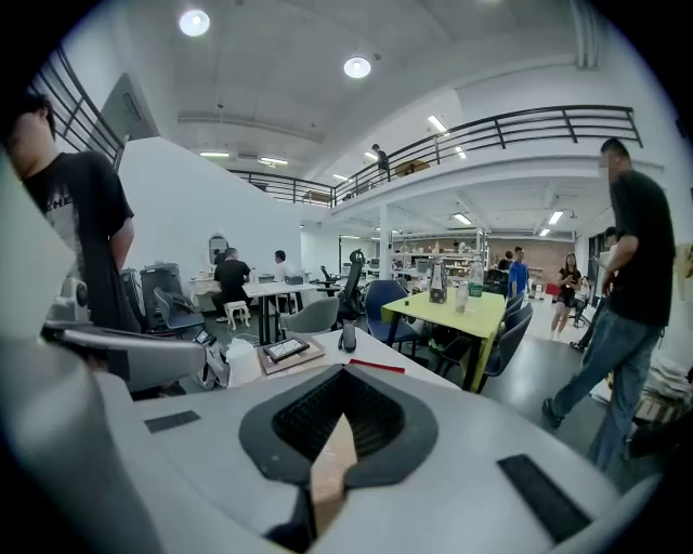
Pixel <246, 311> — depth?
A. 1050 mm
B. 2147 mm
B.
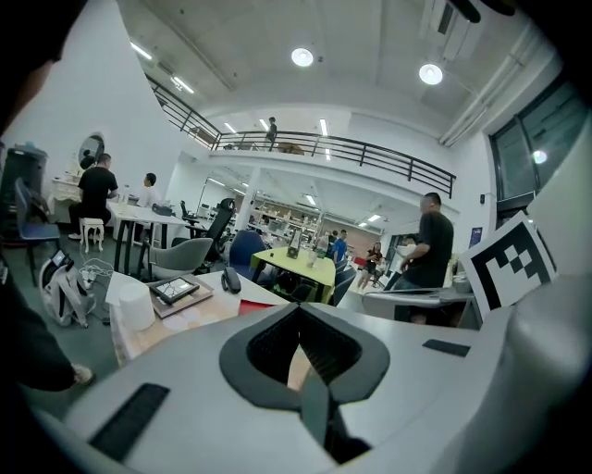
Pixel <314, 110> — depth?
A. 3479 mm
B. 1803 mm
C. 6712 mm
A.
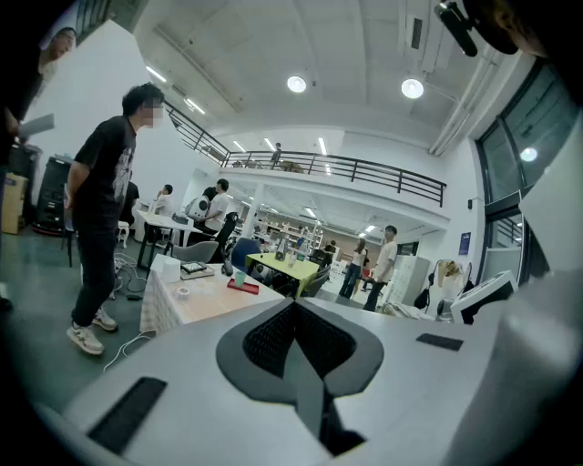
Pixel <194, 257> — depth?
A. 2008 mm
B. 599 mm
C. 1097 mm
C.
